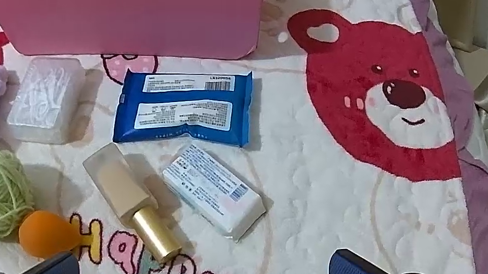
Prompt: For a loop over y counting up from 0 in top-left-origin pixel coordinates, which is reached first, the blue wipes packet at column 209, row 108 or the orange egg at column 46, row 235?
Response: the blue wipes packet

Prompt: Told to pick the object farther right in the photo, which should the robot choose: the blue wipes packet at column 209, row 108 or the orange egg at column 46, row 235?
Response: the blue wipes packet

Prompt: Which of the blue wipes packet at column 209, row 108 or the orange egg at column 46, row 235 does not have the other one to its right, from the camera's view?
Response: the blue wipes packet

